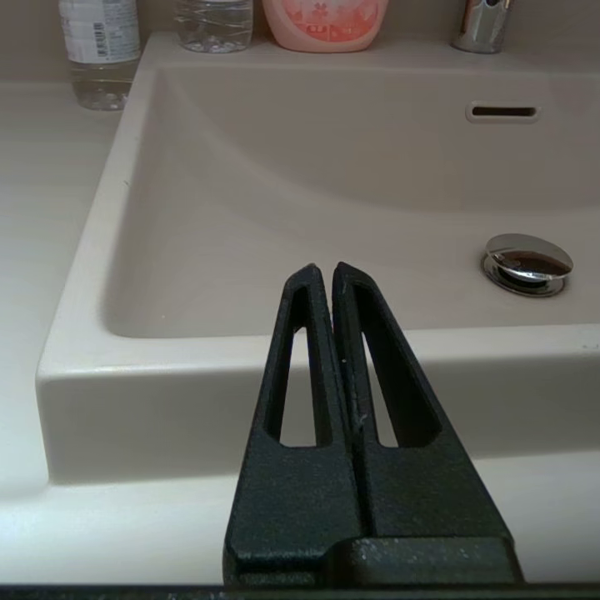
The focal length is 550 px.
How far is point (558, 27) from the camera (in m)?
0.527
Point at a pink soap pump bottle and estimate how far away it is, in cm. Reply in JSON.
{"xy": [317, 26], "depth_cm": 44.4}
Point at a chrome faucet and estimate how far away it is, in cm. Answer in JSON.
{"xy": [480, 34], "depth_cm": 47.9}
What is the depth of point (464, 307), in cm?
38.6
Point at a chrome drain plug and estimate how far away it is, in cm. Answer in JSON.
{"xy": [528, 265], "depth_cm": 41.1}
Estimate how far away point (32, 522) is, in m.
0.180
